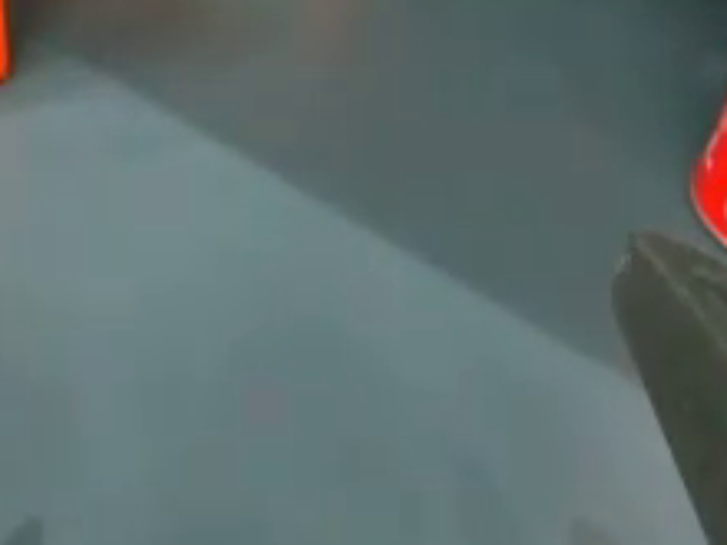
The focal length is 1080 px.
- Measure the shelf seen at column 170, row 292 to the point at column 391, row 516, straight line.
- about 7.2 centimeters
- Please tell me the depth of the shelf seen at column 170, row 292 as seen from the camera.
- about 24.3 centimeters
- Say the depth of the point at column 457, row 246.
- about 26.8 centimeters
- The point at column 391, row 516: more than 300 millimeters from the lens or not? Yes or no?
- no
